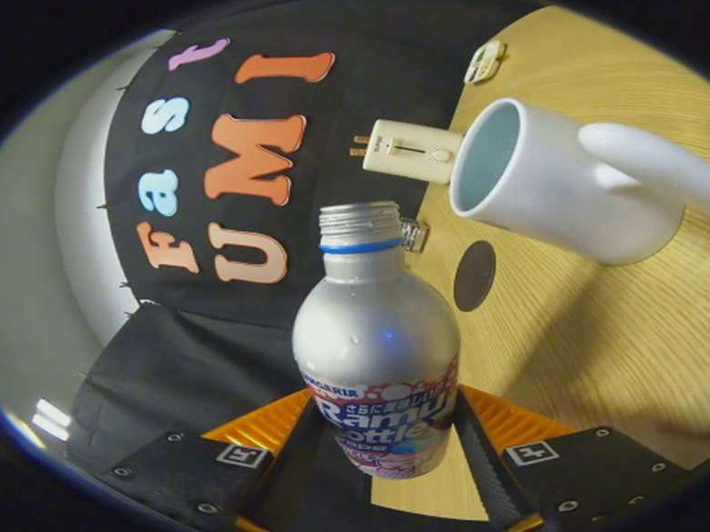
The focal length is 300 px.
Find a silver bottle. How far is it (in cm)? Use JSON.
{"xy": [376, 331], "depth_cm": 9.5}
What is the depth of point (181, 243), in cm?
101.8
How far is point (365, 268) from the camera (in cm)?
9.9
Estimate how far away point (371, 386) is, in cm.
9.6
